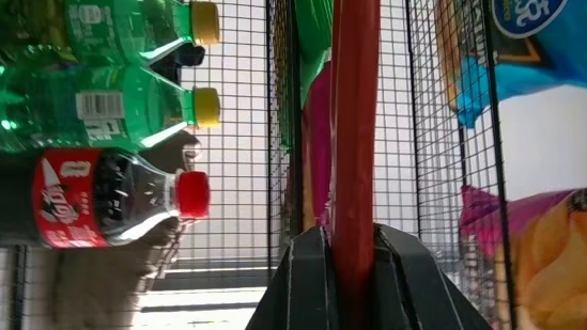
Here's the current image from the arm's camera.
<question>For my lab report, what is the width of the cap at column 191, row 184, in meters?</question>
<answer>roughly 0.020 meters</answer>
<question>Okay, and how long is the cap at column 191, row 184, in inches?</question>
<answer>roughly 1.1 inches</answer>
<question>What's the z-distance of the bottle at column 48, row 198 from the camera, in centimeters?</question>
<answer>roughly 22.5 centimeters</answer>
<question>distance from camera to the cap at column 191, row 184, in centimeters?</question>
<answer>roughly 25.6 centimeters</answer>
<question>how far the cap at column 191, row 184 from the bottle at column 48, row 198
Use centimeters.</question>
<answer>roughly 7.7 centimeters</answer>
